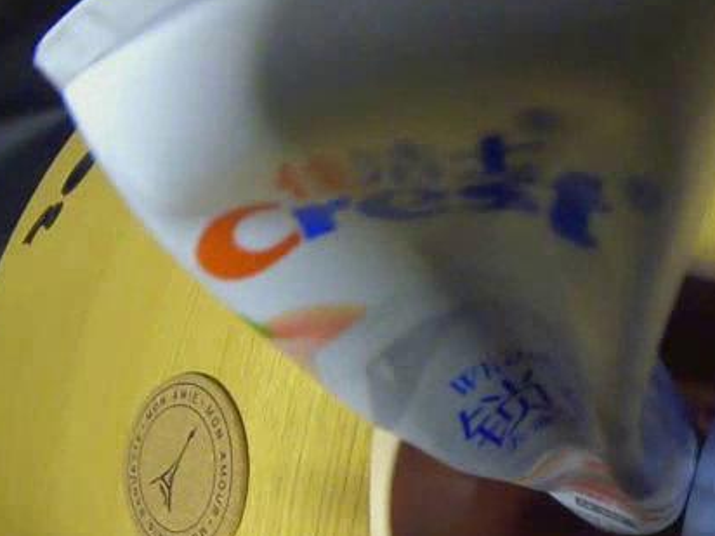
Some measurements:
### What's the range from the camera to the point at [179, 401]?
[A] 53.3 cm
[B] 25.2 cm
B

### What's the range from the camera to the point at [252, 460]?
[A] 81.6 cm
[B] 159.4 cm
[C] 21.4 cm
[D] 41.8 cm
C

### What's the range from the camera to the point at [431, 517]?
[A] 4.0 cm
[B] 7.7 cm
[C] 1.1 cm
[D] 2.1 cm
B

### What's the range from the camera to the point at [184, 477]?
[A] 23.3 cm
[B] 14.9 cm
A

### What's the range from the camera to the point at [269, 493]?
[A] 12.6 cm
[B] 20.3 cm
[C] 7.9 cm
B

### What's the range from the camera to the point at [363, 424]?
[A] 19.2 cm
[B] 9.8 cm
A

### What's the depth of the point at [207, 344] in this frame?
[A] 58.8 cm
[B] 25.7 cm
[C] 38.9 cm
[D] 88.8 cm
B

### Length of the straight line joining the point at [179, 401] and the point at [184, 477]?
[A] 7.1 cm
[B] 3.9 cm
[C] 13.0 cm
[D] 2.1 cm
B

